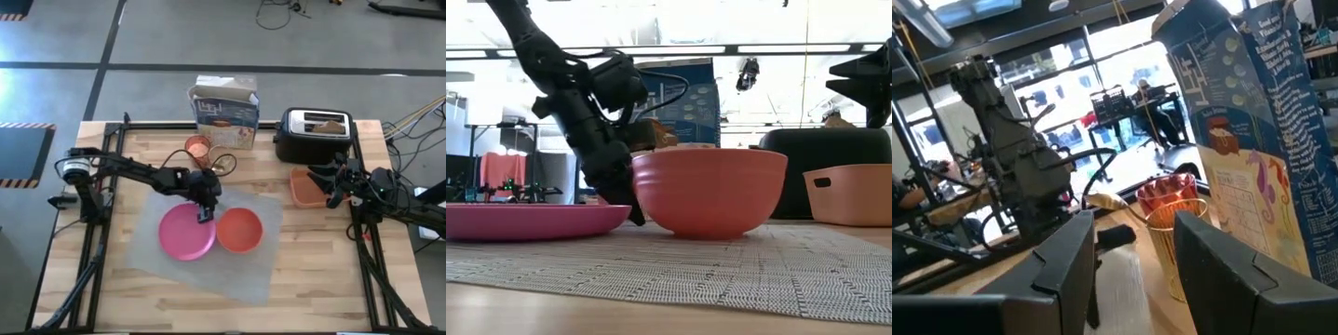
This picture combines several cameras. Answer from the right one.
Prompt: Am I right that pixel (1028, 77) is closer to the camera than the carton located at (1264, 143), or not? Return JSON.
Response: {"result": false}

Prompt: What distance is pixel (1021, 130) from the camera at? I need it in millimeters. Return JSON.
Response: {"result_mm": 483}

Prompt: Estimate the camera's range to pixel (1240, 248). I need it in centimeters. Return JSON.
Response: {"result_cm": 7.7}

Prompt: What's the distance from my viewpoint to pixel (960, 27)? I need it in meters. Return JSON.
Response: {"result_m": 3.903}

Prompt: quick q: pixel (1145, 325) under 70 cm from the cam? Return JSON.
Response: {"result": true}

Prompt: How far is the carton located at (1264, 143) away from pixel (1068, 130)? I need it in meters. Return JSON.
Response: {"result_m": 3.802}

